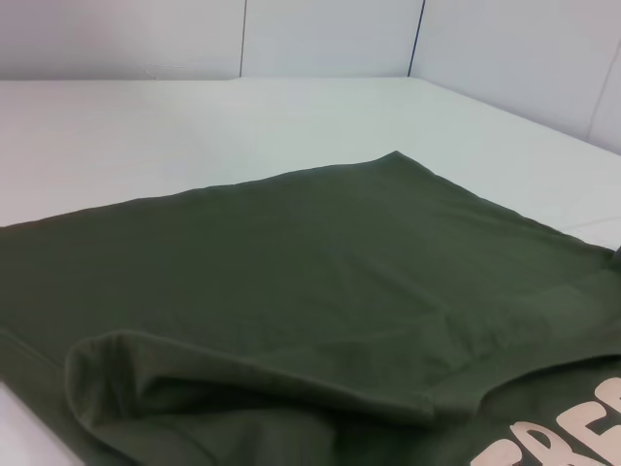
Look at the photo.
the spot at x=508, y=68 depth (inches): 40.0
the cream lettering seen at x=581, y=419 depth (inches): 13.3
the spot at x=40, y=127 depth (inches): 25.1
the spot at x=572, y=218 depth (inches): 24.6
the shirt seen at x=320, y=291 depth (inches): 16.7
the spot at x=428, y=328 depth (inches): 15.7
